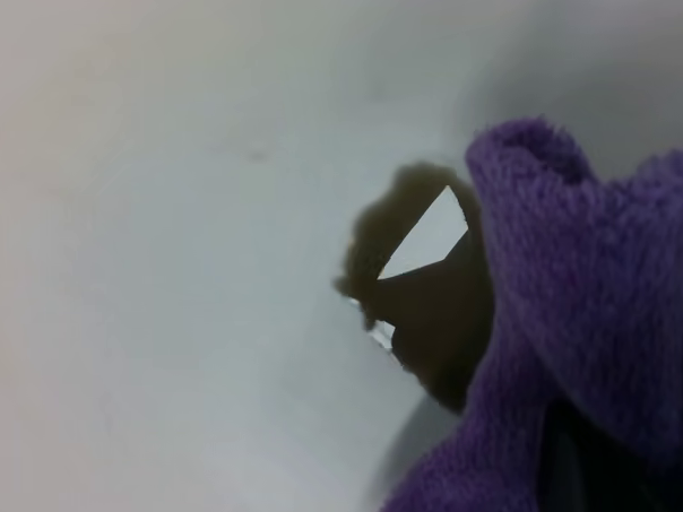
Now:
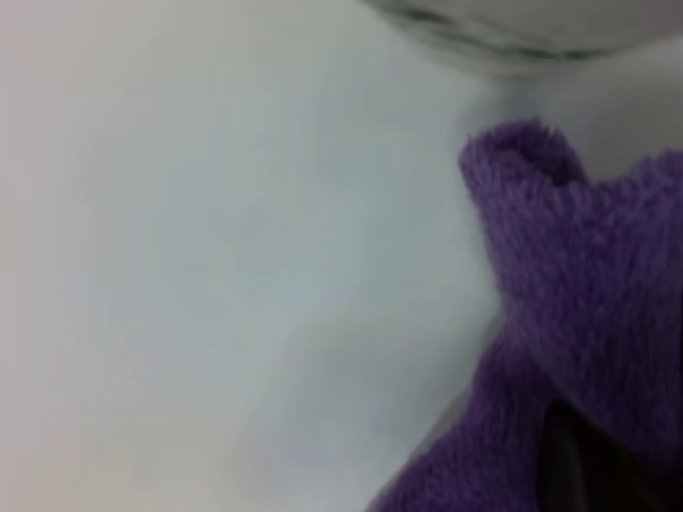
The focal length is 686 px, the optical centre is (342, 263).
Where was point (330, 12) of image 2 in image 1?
out of view
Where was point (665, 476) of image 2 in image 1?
on the gripper
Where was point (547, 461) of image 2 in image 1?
on the gripper
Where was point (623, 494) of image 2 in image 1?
on the gripper
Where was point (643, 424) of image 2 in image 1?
on the gripper
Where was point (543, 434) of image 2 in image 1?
on the gripper
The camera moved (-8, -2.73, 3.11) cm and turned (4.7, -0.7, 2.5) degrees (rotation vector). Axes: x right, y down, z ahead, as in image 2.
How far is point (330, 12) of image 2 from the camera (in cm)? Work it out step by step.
Same point in image 1: out of view, so can't triangulate
Estimated depth ≈ 13.6 cm
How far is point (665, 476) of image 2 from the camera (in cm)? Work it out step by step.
Same point in image 1: it moves with the camera, so can't triangulate
Estimated depth ≈ 10.5 cm
